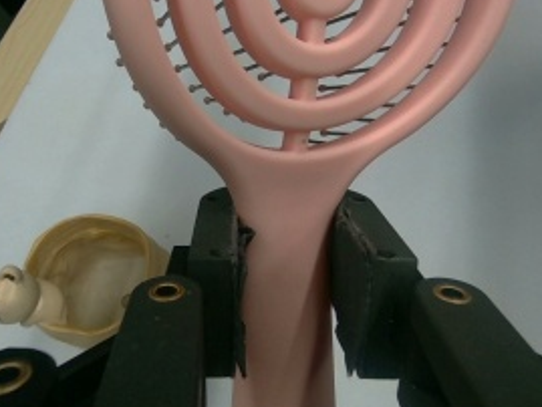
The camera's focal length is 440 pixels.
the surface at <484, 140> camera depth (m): 0.31
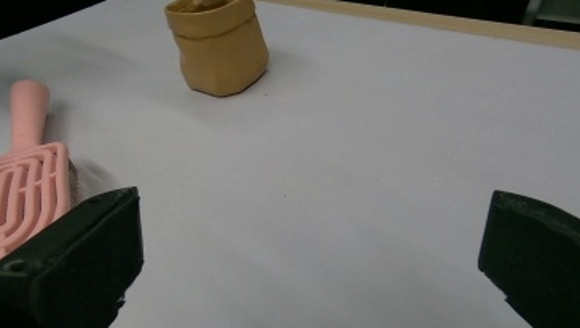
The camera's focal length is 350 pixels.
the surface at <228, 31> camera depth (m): 0.28
